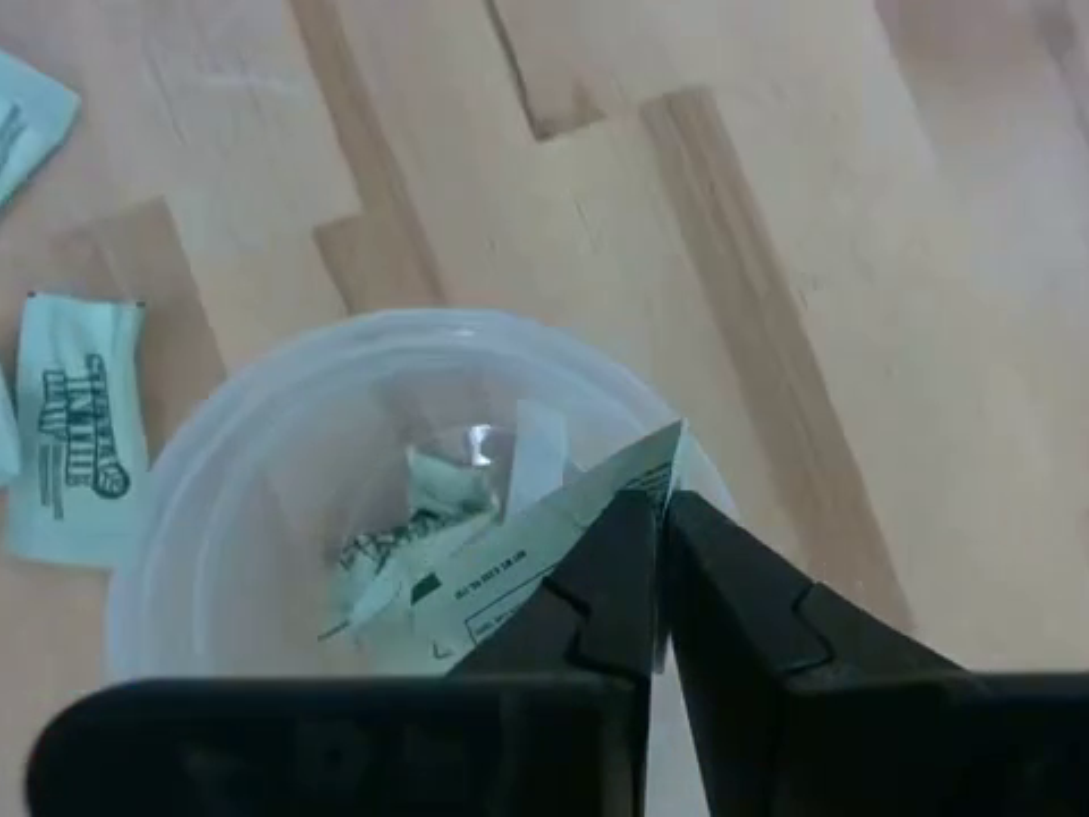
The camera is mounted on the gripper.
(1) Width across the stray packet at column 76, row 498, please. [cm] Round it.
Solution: ~3 centimeters
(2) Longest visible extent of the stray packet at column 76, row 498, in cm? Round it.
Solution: ~6 centimeters
